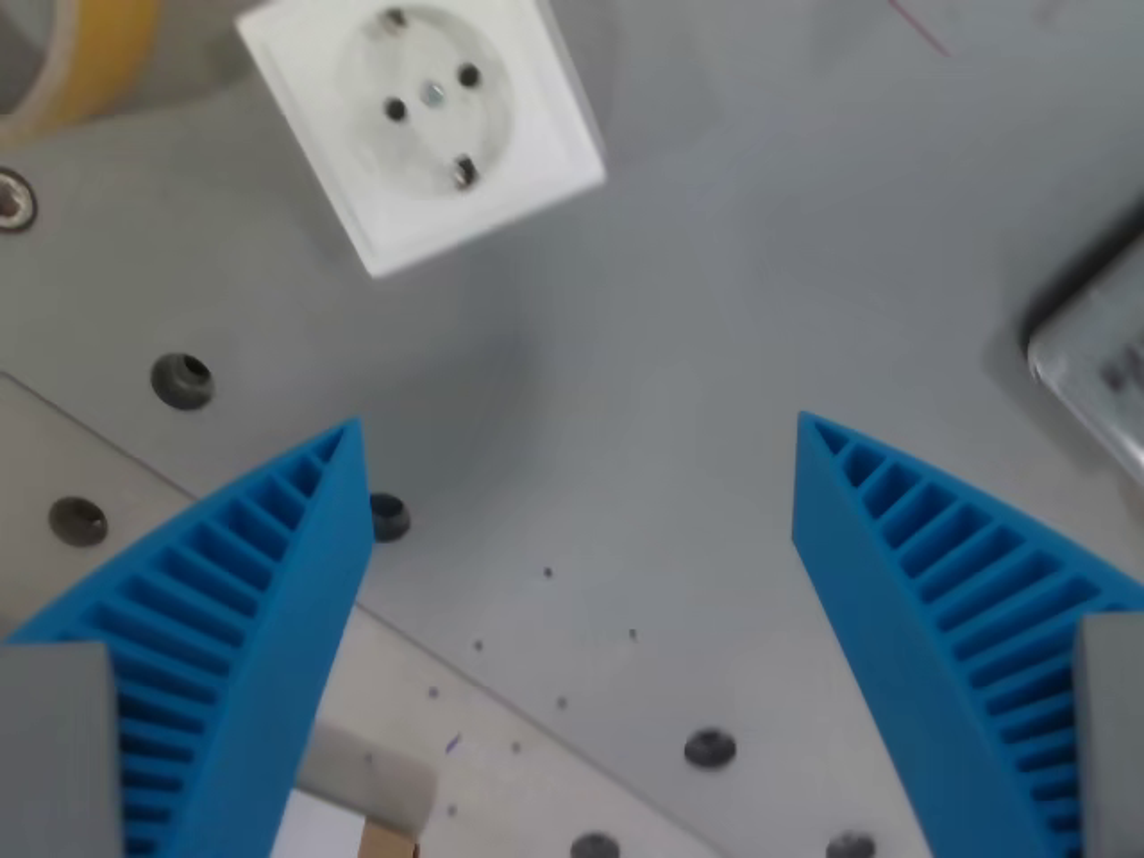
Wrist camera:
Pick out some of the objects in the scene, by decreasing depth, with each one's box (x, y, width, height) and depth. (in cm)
- gray electronic device: [1028, 241, 116, 242], 29.9 cm
- metal screw: [0, 168, 38, 64], 29.3 cm
- white power socket: [238, 0, 368, 277], 25.3 cm
- metal screw: [422, 80, 23, 27], 25.0 cm
- yellow tape roll: [0, 0, 159, 147], 24.1 cm

